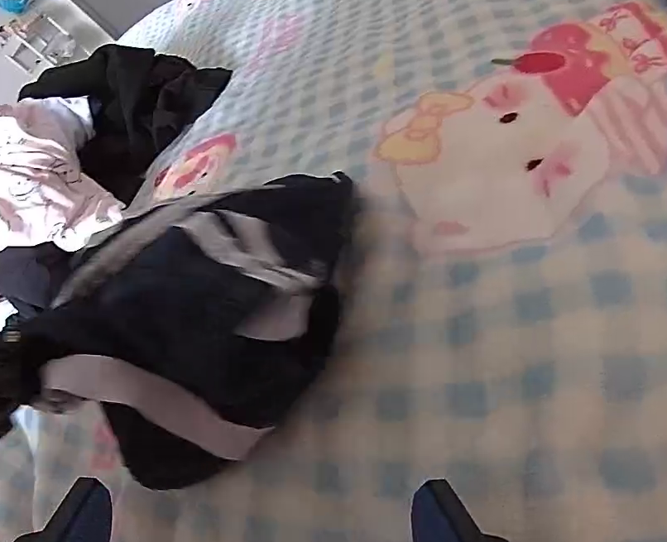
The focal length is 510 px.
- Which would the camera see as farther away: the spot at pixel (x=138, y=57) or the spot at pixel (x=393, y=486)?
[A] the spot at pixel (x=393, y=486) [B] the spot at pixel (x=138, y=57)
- B
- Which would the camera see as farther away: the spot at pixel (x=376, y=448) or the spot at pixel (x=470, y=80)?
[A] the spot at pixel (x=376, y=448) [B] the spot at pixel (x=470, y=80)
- B
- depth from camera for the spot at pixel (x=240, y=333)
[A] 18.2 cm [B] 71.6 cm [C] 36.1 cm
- A
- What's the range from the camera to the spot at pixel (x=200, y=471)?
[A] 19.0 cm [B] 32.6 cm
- A
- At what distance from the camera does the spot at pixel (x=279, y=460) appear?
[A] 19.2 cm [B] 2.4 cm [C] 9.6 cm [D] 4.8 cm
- A
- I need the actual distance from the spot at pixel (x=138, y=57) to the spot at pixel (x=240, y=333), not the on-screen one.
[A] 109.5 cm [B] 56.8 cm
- B
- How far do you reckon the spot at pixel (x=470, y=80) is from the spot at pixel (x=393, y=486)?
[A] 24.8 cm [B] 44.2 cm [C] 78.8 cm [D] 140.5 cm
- A
